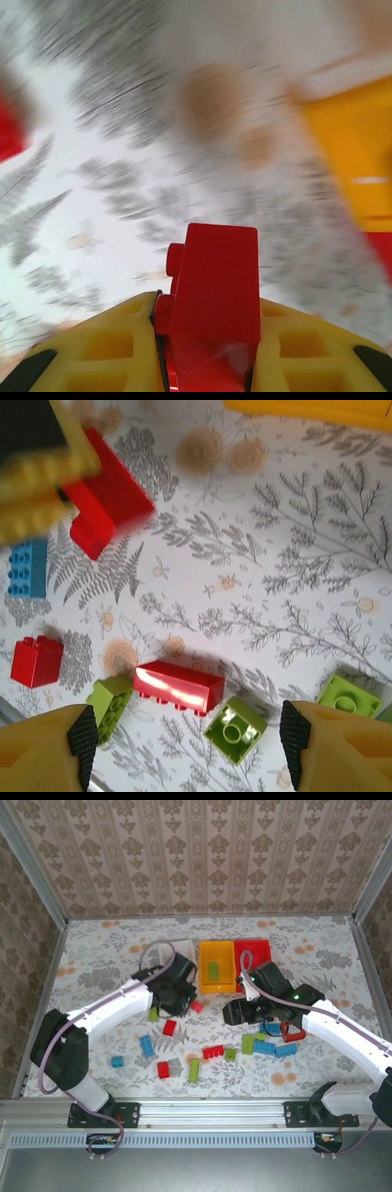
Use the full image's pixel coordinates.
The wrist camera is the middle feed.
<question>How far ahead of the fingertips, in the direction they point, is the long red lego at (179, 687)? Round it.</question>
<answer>11 cm</answer>
